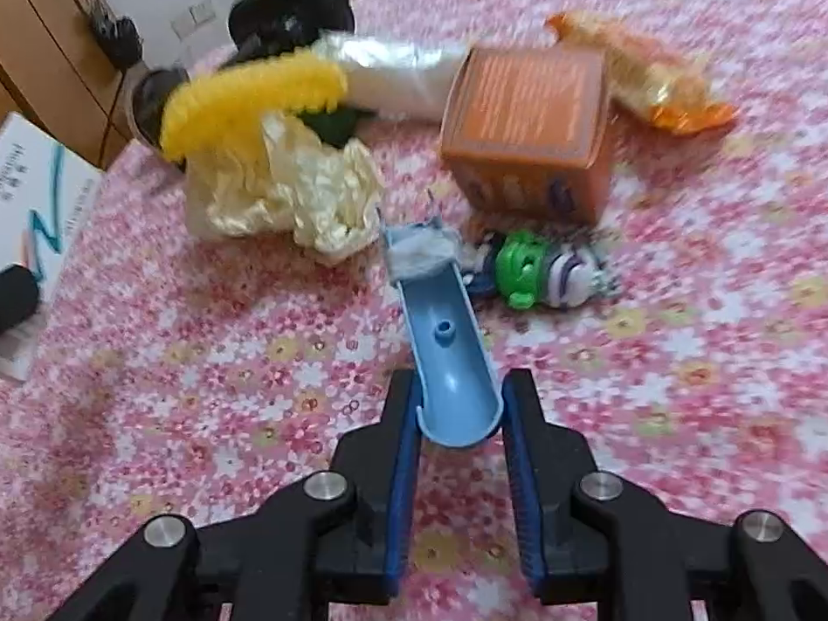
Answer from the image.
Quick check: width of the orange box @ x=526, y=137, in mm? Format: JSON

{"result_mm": 53}

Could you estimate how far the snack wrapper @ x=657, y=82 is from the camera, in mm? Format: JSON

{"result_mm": 180}

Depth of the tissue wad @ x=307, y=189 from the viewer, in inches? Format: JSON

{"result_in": 7.5}

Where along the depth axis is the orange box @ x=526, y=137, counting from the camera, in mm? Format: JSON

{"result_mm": 156}

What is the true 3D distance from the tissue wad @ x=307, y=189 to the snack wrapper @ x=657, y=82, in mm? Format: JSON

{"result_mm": 134}

